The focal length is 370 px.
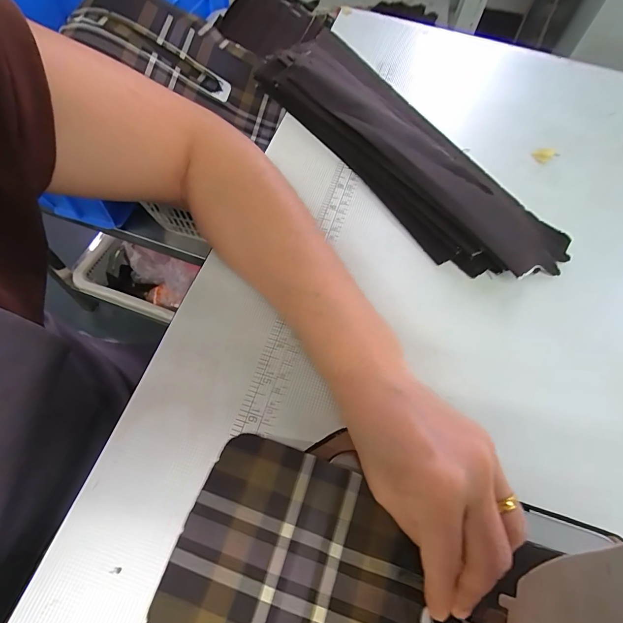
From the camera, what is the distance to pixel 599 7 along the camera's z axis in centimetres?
182.6

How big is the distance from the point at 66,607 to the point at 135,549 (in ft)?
0.119

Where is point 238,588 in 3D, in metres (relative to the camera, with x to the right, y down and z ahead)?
(-0.037, 0.140, 0.186)

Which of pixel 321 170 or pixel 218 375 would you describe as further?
pixel 321 170

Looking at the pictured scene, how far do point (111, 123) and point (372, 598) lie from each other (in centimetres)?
29.5

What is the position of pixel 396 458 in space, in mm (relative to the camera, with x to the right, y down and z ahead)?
(38, 66, 165)

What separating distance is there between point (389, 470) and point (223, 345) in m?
0.134

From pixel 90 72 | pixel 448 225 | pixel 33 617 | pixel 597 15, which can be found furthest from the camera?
pixel 597 15

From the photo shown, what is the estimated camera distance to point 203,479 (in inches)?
8.19

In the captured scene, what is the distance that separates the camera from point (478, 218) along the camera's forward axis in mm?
280

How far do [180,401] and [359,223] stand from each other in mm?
191

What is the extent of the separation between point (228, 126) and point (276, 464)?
0.744 feet

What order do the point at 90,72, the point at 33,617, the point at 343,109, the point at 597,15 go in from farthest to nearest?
the point at 597,15, the point at 343,109, the point at 90,72, the point at 33,617

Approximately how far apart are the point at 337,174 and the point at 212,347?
192 millimetres

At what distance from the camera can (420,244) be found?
29.0 centimetres

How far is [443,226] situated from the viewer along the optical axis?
0.930ft

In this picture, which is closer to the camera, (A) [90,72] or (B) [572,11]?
(A) [90,72]

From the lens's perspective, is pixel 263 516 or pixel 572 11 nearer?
pixel 263 516

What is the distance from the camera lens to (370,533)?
0.636 ft

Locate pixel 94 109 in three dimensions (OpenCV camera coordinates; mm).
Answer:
(-124, -115, 210)

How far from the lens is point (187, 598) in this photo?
0.599 ft

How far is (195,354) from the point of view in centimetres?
24.3

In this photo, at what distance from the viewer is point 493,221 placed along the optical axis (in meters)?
0.284
